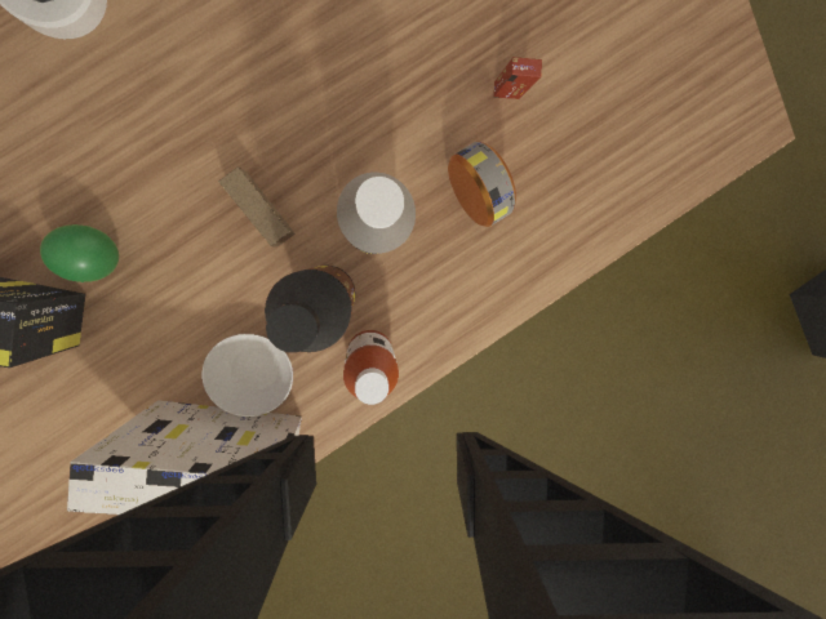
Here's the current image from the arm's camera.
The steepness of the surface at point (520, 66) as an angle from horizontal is 1°.
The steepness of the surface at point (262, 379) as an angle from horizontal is 1°.
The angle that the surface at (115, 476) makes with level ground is 0°.
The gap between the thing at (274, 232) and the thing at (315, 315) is 4 cm.
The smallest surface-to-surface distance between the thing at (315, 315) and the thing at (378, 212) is 3 cm.
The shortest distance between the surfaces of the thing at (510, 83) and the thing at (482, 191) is 7 cm.
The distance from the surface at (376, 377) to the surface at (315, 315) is 11 cm.
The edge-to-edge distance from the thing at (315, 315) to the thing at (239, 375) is 4 cm.
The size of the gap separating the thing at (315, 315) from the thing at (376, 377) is 3 cm.
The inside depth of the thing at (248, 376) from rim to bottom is 2 cm.
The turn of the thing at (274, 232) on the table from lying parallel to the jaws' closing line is 55°.
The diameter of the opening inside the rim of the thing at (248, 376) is 9 cm.
